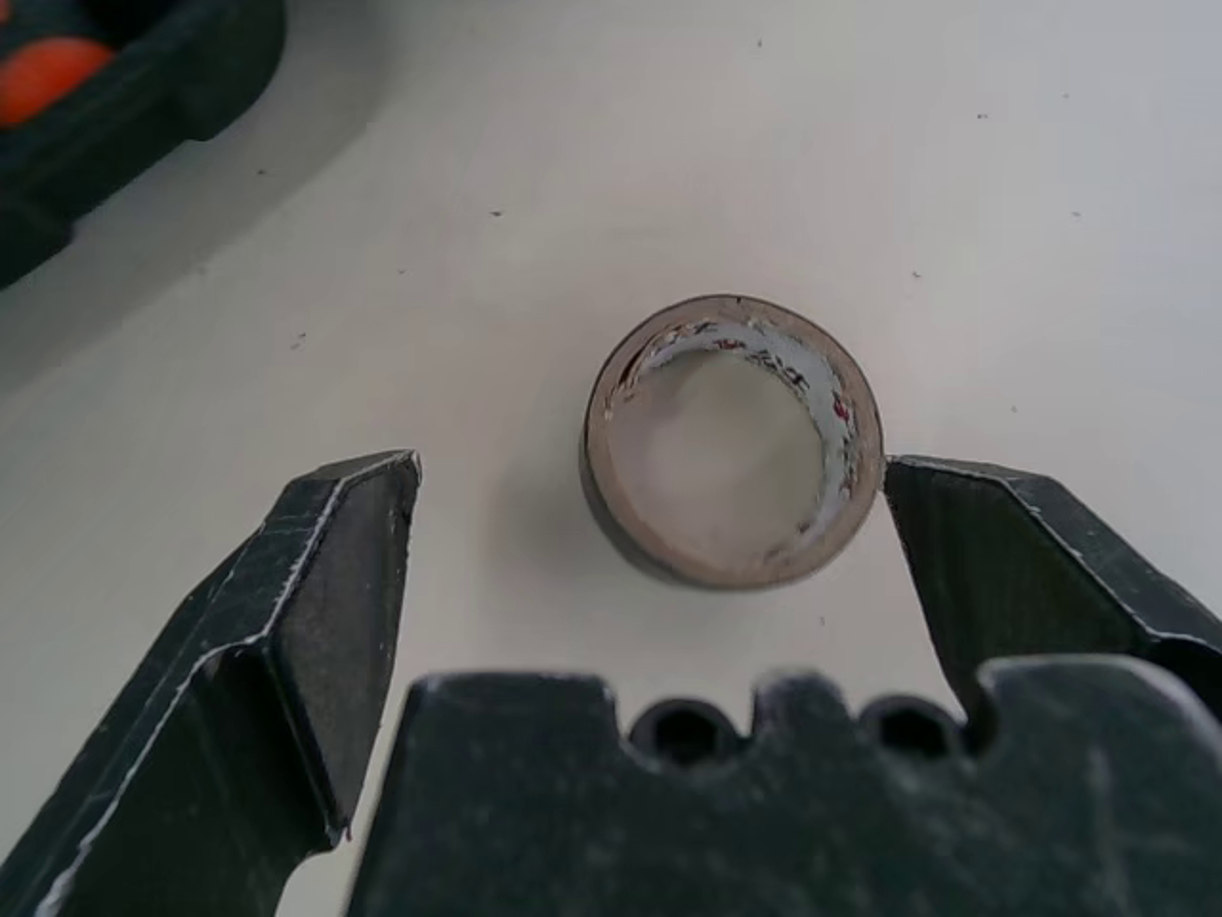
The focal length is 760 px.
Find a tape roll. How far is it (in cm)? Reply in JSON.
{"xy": [749, 329], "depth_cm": 14.0}
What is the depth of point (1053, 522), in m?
0.07
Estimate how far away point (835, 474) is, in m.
0.14
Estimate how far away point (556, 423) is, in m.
0.14
